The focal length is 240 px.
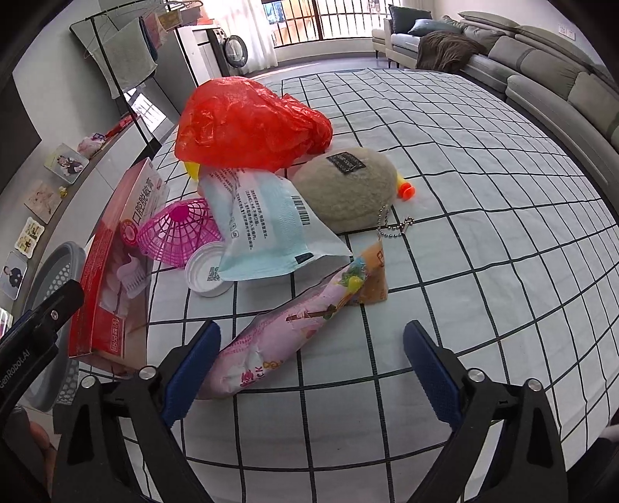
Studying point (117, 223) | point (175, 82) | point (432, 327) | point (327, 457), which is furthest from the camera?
point (175, 82)

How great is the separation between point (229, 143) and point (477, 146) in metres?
0.258

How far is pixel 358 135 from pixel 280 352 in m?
0.229

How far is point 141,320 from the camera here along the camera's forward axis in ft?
0.467

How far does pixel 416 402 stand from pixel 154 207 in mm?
267

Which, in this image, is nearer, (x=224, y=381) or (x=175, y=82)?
(x=224, y=381)

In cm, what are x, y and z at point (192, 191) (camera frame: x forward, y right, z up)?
(22.3, -12.6, 7.7)

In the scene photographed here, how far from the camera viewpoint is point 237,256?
109 millimetres

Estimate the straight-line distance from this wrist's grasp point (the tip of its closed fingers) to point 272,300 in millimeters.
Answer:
31

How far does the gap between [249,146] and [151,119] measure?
186.0 cm

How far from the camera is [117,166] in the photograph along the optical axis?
2.789 feet

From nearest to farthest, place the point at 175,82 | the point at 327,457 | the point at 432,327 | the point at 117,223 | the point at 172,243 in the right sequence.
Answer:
1. the point at 327,457
2. the point at 432,327
3. the point at 117,223
4. the point at 172,243
5. the point at 175,82

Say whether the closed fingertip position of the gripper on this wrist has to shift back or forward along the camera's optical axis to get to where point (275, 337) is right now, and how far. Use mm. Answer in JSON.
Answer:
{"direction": "back", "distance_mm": 29}

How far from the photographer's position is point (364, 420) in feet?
0.322

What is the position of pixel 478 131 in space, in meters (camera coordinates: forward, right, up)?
(0.214, 0.218, 0.171)

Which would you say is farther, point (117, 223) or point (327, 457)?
point (117, 223)

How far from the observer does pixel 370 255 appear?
0.104 metres

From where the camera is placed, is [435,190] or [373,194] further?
[435,190]

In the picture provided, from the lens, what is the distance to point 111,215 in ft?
0.486

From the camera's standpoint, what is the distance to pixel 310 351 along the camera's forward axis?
0.403ft

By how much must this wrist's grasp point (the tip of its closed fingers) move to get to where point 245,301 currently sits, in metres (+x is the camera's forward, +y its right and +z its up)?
(0.016, -0.042, 0.012)

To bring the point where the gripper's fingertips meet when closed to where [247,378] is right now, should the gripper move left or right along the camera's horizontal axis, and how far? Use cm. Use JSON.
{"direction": "left", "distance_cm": 3.0}

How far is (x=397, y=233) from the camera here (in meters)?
0.153

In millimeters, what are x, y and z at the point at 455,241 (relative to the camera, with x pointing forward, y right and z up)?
(141, 100, 16)

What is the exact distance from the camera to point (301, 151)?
17.4cm

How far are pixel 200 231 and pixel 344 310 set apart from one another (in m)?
0.135

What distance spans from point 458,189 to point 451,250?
0.065 m
